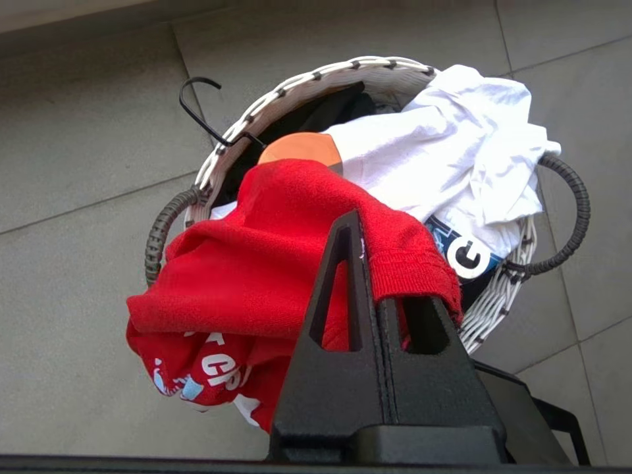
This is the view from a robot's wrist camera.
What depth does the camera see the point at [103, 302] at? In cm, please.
Depth: 69.6 centimetres.
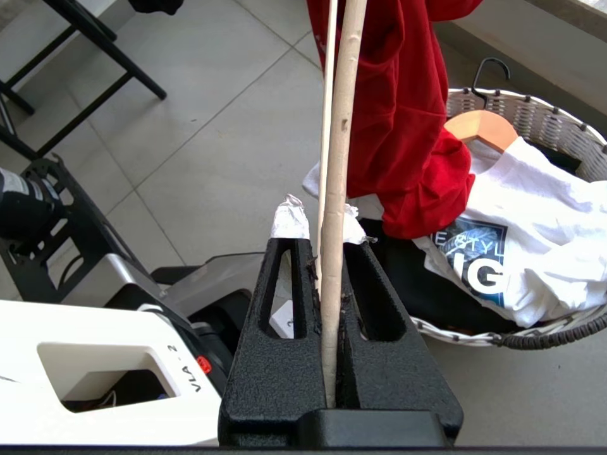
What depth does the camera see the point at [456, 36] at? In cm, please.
Depth: 95.8 centimetres.
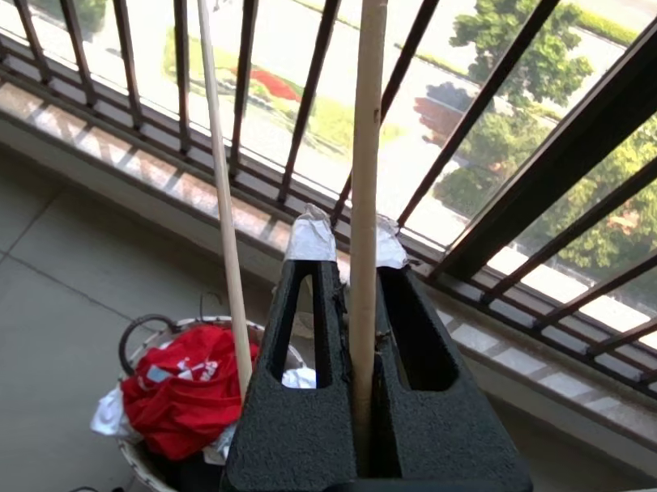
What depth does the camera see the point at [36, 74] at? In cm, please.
Depth: 120.5 centimetres.
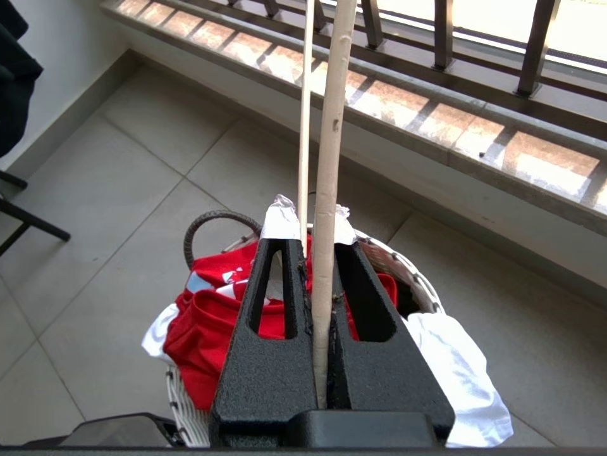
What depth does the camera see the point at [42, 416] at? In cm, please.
Depth: 95.0 centimetres.
